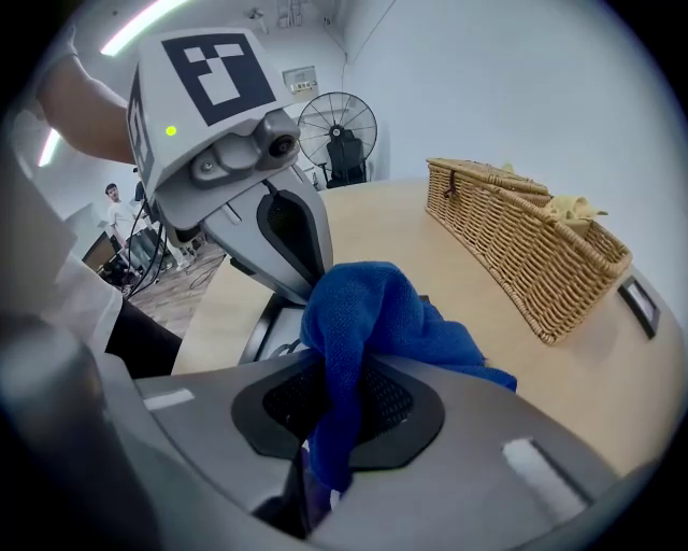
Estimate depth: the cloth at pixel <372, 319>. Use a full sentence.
From where the picture was taken, the cloth at pixel <372, 319> is about 99 mm away.
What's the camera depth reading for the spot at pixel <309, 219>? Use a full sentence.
From where the picture was taken, the spot at pixel <309, 219> is about 124 mm away.
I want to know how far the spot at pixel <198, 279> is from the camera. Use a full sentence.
The image puts the spot at pixel <198, 279> at a depth of 1685 mm.
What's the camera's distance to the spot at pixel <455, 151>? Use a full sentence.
In this image, the depth of the spot at pixel <455, 151> is roughly 679 mm.
